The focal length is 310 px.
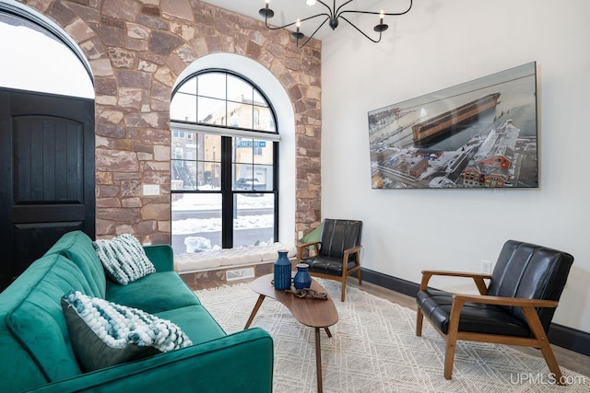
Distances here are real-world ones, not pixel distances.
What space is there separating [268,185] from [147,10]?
2622 mm

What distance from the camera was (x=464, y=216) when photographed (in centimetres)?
287

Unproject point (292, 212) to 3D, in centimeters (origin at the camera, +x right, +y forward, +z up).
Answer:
(-3, 451, -23)

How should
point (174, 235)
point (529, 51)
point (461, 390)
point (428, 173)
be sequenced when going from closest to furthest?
1. point (461, 390)
2. point (529, 51)
3. point (428, 173)
4. point (174, 235)

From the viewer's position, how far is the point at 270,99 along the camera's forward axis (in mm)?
4691

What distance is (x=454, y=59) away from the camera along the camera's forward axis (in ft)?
9.57

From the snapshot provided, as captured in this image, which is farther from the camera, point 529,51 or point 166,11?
point 166,11

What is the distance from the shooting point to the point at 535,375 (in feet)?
6.42

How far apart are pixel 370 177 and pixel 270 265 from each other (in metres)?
1.77

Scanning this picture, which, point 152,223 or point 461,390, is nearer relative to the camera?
point 461,390

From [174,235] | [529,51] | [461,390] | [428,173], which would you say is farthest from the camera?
[174,235]

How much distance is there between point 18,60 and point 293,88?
301cm

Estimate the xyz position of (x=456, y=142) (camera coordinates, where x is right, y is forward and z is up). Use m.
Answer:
(1.47, 2.80, 0.49)

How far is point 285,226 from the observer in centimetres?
470

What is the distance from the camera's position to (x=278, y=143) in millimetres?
4793

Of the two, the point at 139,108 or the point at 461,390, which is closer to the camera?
the point at 461,390

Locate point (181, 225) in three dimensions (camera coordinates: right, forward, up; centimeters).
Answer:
(-150, 407, -38)

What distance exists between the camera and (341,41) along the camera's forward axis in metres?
4.23

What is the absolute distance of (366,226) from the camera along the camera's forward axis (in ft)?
12.8

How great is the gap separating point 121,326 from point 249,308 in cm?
210

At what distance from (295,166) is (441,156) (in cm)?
204

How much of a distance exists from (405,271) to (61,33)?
4364mm

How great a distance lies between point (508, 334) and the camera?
1.88 meters
